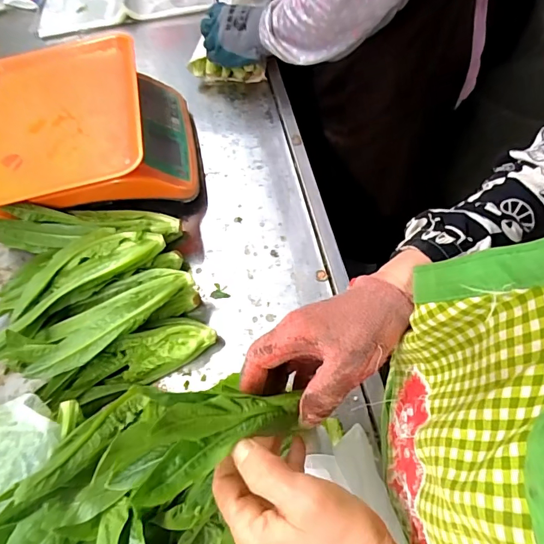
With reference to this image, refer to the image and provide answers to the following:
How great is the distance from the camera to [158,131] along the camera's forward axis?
1.999 feet

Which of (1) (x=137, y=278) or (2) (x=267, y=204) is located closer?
(1) (x=137, y=278)

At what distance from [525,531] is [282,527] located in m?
0.143

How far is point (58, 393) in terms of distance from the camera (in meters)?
0.464

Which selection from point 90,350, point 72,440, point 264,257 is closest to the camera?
point 72,440

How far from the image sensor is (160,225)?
1.780 ft

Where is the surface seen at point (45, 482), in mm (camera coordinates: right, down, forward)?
(-167, 154, 316)

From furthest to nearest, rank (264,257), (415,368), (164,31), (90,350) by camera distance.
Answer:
(164,31) > (264,257) > (90,350) > (415,368)

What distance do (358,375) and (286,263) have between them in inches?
11.47

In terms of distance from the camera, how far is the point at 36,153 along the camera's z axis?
1.793 ft

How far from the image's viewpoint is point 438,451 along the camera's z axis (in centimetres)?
21.7

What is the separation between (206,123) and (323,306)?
494mm

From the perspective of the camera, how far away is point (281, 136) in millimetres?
673

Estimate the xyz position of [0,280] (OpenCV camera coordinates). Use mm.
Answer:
(-376, 11, 584)

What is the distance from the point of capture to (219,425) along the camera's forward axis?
0.276 meters

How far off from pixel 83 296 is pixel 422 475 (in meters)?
0.406

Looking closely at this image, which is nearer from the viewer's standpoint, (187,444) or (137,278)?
(187,444)

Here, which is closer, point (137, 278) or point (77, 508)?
point (77, 508)

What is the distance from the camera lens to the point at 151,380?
494 mm

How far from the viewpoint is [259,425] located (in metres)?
0.283

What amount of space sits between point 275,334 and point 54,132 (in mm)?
449

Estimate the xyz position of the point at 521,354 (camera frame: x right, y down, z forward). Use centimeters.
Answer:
(11.9, 3.9, 20.0)

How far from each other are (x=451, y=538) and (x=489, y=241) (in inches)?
7.89
